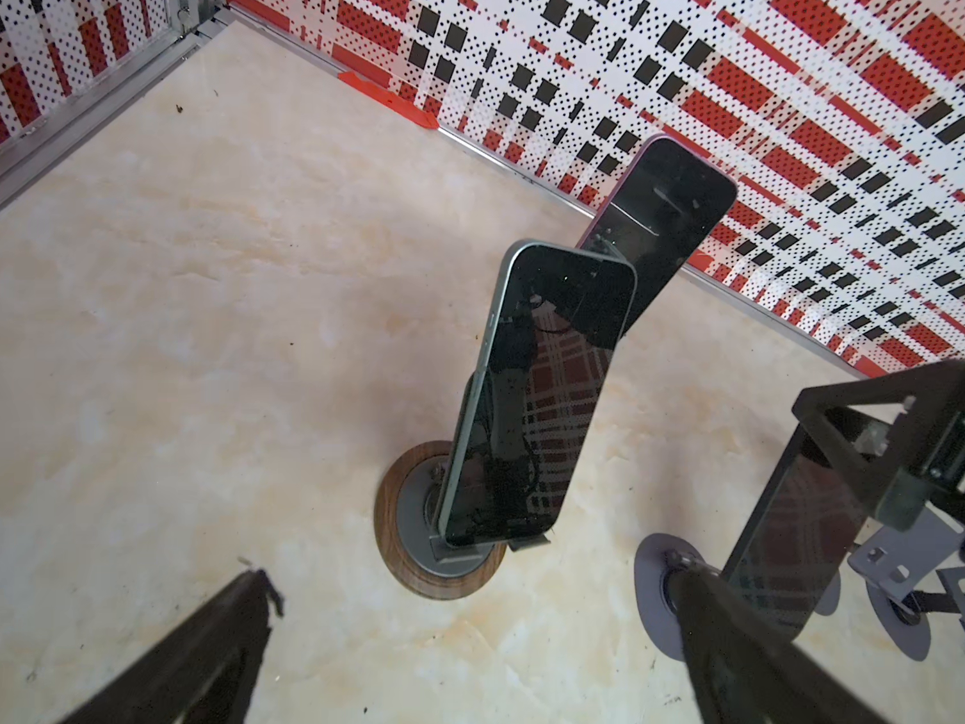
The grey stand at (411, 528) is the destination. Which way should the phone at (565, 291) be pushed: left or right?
left
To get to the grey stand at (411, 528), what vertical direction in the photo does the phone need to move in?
down
